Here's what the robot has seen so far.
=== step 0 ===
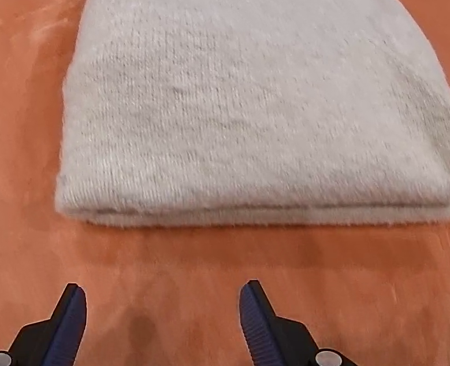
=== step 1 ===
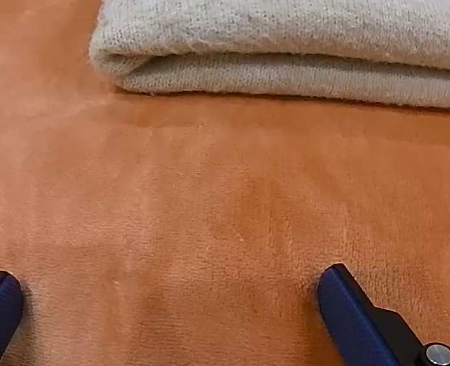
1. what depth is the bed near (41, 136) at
About 14.4 centimeters
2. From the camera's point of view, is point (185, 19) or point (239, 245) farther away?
Point (185, 19)
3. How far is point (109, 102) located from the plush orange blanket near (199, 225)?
About 7.3 centimeters
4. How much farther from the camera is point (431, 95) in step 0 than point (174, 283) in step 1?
9.5 centimeters
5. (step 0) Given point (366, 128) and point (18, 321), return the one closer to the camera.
Point (18, 321)
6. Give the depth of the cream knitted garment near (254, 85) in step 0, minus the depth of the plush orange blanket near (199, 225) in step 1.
4.9 centimeters
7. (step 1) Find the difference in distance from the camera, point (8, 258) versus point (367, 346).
About 2.7 centimeters
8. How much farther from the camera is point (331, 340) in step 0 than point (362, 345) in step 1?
8.8 centimeters
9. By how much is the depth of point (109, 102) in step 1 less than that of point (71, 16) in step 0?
10.5 centimeters
